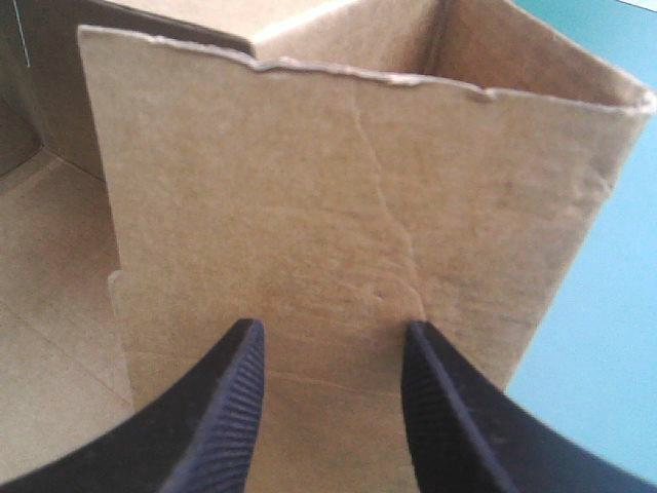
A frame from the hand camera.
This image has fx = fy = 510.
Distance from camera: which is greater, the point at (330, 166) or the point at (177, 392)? the point at (330, 166)
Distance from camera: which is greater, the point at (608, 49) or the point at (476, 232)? the point at (608, 49)
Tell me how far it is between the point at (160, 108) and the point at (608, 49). ~15.9 inches
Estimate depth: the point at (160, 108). ~4.2 inches
